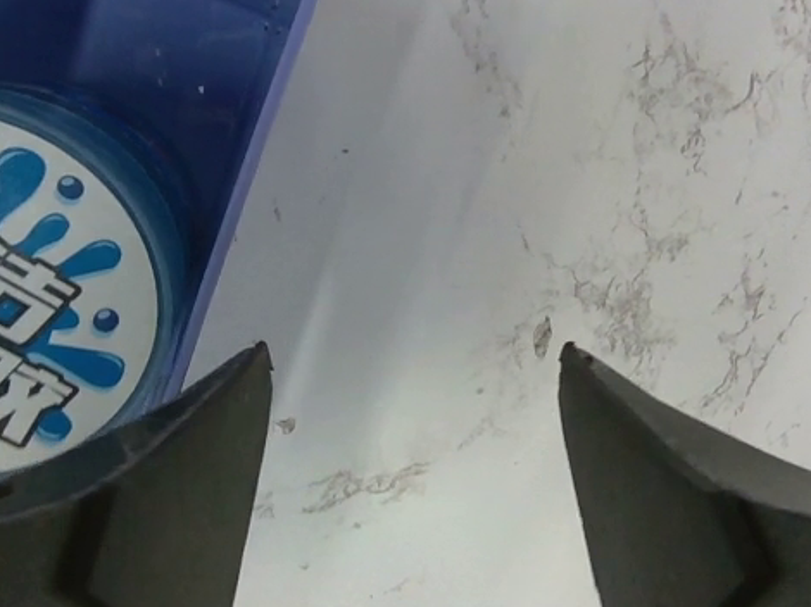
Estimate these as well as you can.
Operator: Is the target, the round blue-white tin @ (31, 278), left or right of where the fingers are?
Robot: Left
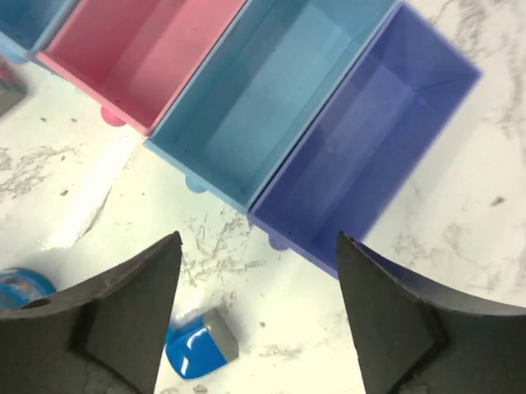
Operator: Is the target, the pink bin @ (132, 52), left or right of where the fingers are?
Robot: Left
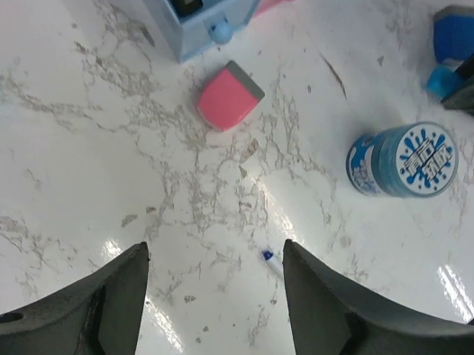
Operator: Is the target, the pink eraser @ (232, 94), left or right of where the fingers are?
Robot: Right
